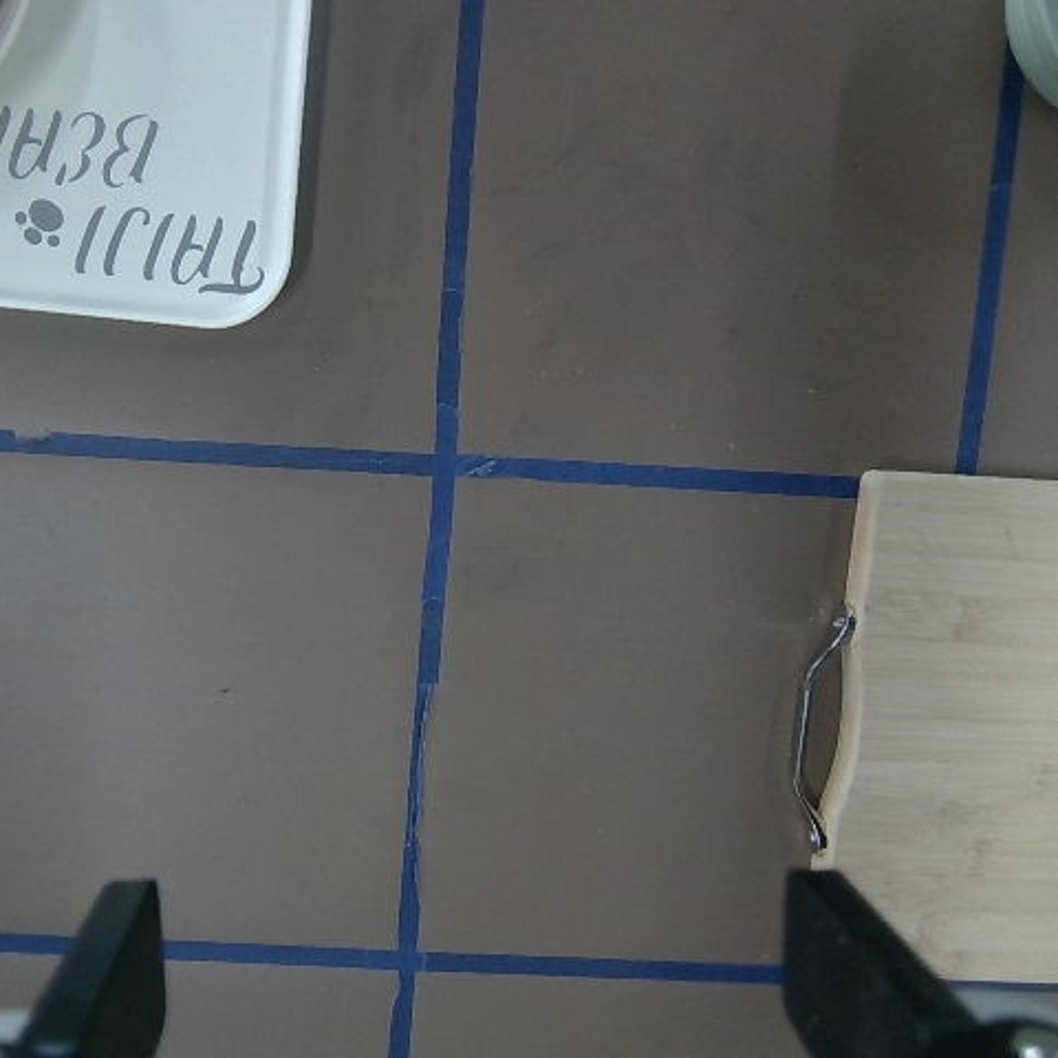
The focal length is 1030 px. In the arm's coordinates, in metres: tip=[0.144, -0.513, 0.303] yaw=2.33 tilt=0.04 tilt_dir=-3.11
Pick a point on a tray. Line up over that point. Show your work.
Tray: at (113, 177)
Going straight down, the gripper lands at: (401, 603)
Offset right in the image: about -0.119 m
Offset up in the image: about 0.187 m
Image right, in the arm's axes = (cos(yaw), sin(yaw)) = (cos(2.33), sin(2.33)) = (-0.688, 0.725)
Image up, in the arm's axes = (-sin(yaw), cos(yaw)) = (-0.725, -0.688)
Move = offset right * image right + offset up * image up = -0.119 * (-0.688, 0.725) + 0.187 * (-0.725, -0.688) = (-0.054, -0.215) m
Goal = tip + move = (0.144, -0.513) + (-0.054, -0.215) = (0.090, -0.728) m
Distance to move = sqrt((-0.054)^2 + (-0.215)^2) = 0.222 m
Lined up before the move (within 0.02 m)? 0.222 >= 0.02, so no
